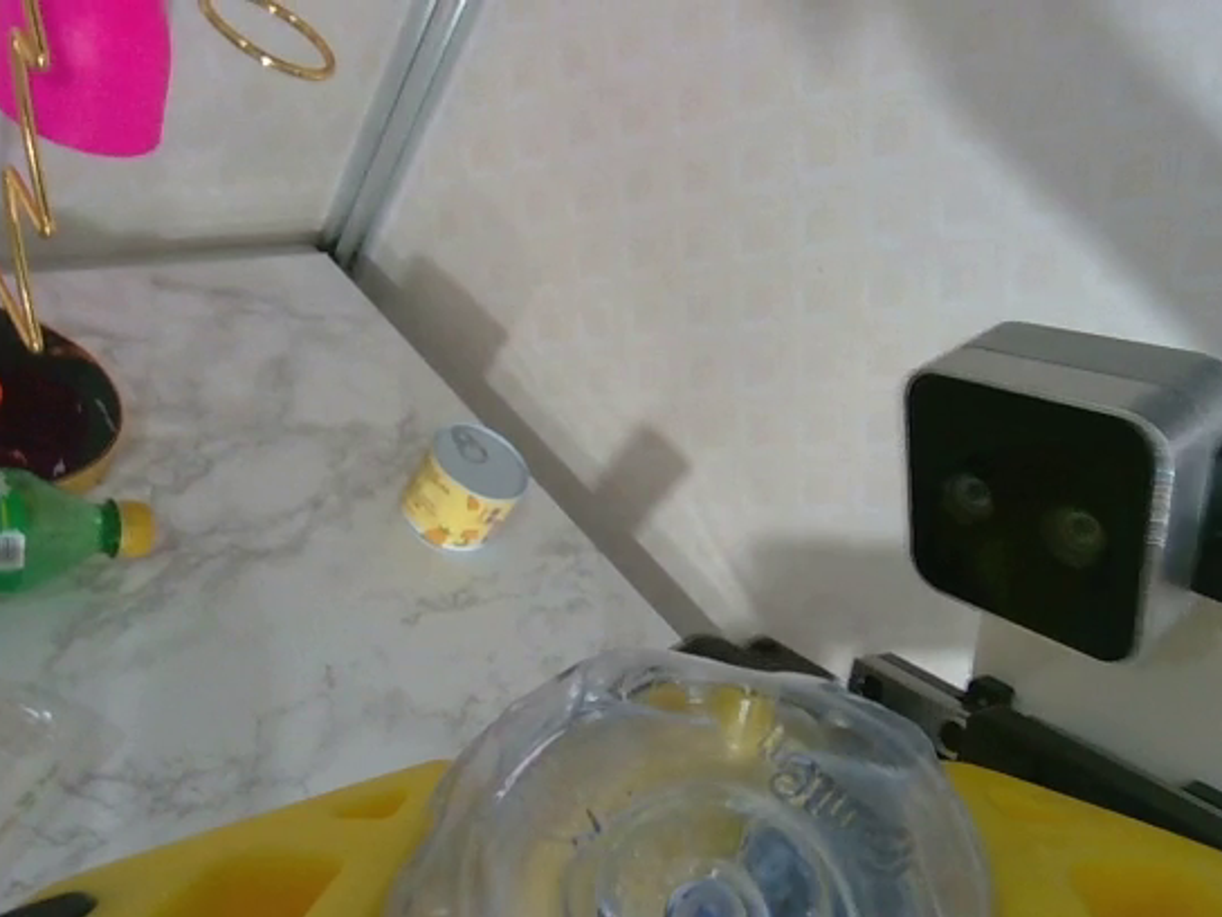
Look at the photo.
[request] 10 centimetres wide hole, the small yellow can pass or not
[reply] Yes
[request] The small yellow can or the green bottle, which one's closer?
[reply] The green bottle
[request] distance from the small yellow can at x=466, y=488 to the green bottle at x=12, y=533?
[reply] 25.6 centimetres
